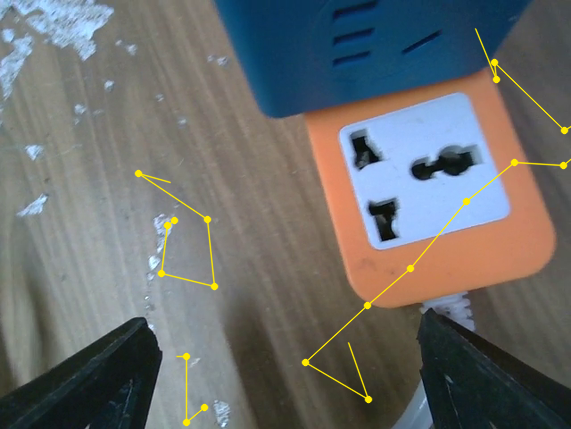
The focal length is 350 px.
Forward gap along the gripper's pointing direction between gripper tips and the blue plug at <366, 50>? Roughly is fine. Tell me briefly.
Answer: 7 millimetres along the approach axis.
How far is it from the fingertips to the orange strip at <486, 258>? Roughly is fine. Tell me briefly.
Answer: roughly 54 millimetres
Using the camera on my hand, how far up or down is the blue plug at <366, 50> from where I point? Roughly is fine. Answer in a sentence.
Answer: Moving 71 millimetres up aligns it.
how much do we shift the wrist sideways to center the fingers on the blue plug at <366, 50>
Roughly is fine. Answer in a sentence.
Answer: It's 16 millimetres to the right.
